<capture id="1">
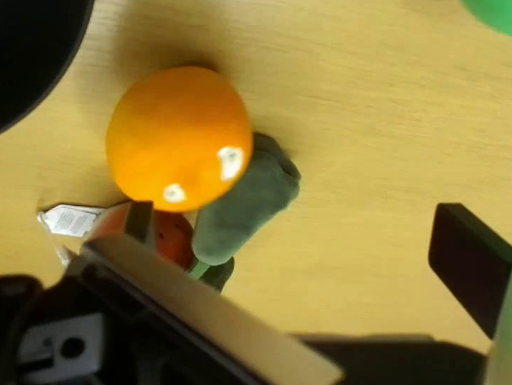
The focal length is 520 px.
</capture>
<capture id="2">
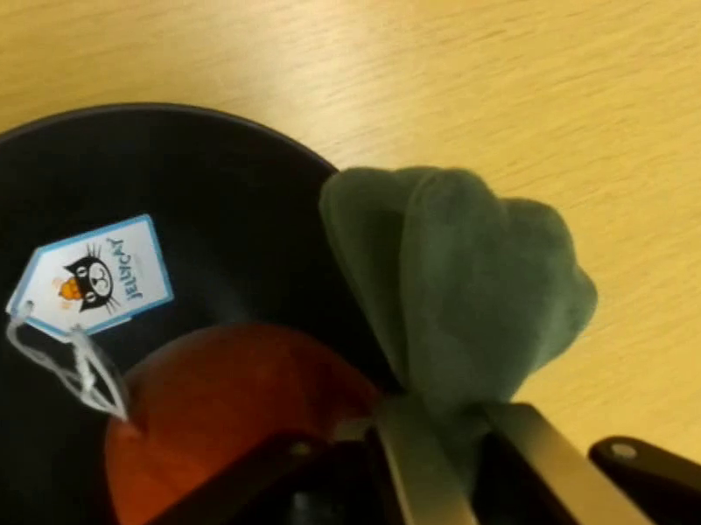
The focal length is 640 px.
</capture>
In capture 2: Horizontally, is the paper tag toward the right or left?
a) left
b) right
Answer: a)
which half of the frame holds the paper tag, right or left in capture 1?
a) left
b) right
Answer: a)
